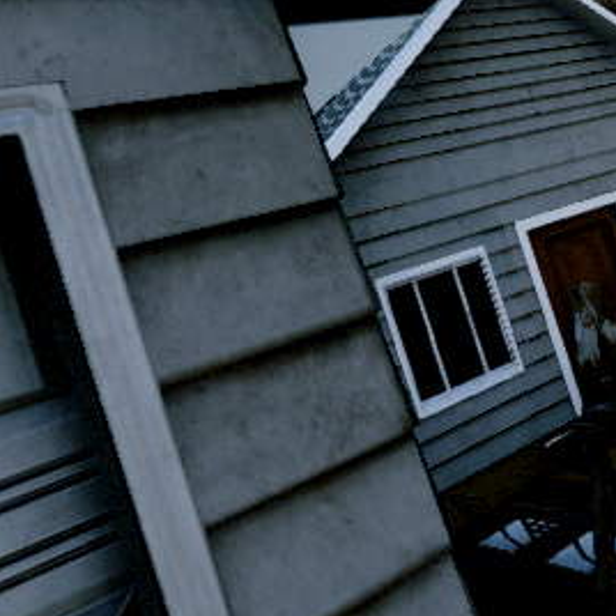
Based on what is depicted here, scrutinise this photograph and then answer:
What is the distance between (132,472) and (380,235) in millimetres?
6008

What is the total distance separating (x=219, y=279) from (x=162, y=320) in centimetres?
12

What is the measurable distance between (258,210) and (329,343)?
0.96 ft

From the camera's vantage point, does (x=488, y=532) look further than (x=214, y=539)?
Yes

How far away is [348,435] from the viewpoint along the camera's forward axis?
57.7 inches

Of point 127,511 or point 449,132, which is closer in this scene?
point 127,511

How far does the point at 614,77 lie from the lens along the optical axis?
8.57 metres

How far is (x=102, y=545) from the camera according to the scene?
1.44 metres

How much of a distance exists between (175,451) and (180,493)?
0.07 meters

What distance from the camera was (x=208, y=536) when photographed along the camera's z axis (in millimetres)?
1376

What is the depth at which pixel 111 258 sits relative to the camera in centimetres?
135

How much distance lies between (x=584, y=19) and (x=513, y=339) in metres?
4.21

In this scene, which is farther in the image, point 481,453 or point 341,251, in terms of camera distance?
point 481,453

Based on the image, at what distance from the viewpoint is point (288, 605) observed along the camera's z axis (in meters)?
1.40

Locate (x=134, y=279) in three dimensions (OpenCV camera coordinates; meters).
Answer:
(-0.28, -0.06, 1.38)

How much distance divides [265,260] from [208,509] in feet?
1.47

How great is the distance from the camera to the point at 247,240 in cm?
145

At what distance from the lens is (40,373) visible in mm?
1435

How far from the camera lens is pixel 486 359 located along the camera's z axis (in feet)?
24.6

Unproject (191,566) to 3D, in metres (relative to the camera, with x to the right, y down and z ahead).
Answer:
(-0.17, 0.42, 1.34)

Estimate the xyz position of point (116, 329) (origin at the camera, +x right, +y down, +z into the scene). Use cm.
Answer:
(-30, 3, 134)

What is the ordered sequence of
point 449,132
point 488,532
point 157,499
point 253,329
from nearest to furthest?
point 157,499 → point 253,329 → point 488,532 → point 449,132

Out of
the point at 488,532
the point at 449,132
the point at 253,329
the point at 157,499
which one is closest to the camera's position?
the point at 157,499
